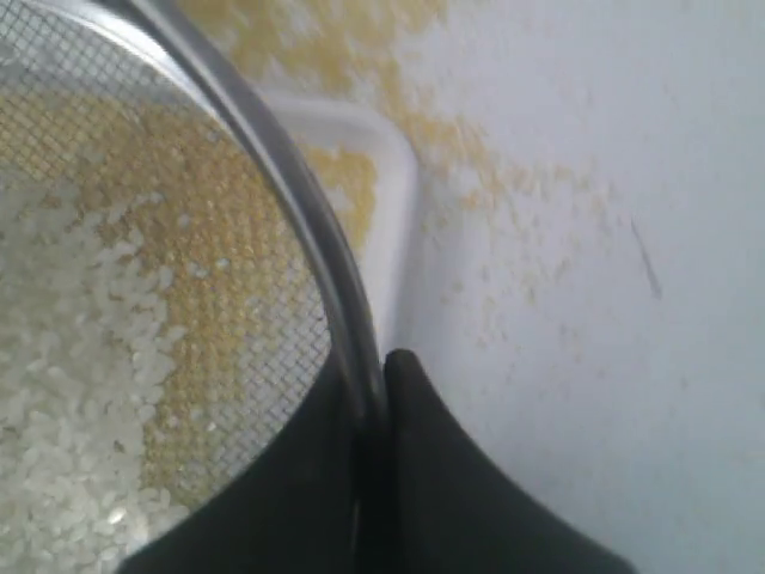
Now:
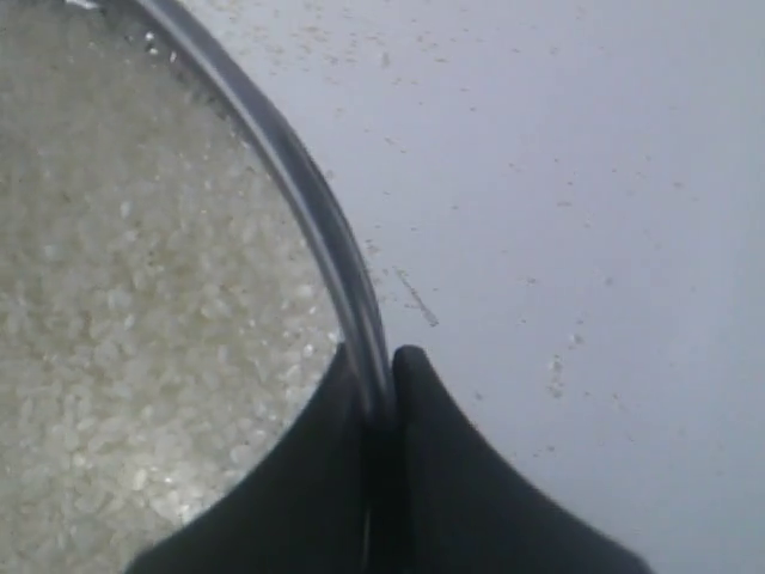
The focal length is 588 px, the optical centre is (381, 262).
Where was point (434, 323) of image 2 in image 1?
[656, 289]
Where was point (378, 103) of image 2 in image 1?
[656, 22]
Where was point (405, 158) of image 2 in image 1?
[670, 95]
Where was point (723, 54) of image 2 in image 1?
out of view
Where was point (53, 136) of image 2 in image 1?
out of view
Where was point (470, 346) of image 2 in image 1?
[686, 329]
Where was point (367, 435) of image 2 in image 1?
on the gripper
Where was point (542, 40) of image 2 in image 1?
out of view
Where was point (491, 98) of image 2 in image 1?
out of view
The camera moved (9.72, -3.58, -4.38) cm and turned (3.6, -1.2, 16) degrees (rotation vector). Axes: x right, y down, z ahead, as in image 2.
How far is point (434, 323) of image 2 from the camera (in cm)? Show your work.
Match in image 1: (656, 289)
Lens distortion: small
Corrected for the turn = (656, 289) rotated by (-3.6, 1.2, -16) degrees = (673, 247)
Shift in x = 673 − 434 = 239 px
Pixels from centre = 673 − 381 = 292 px
Depth = (focal length × move right − pixels from centre × move ahead) ÷ shift = (588 × 9.72 − 292 × (-4.38)) ÷ 239 = (5715.36 − (-1278.96)) ÷ 239 = 6994.32 ÷ 239 = 29.3 cm
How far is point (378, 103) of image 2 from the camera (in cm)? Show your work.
Match in image 1: (656, 22)
Lens distortion: small
Corrected for the turn = (656, 22) rotated by (-3.6, 1.2, -16) degrees = (593, -4)
Shift in x = 593 − 378 = 215 px
Pixels from centre = 593 − 381 = 212 px
Depth = (focal length × move right − pixels from centre × move ahead) ÷ shift = (588 × 9.72 − 212 × (-4.38)) ÷ 215 = (5715.36 − (-928.56)) ÷ 215 = 6643.92 ÷ 215 = 30.9 cm
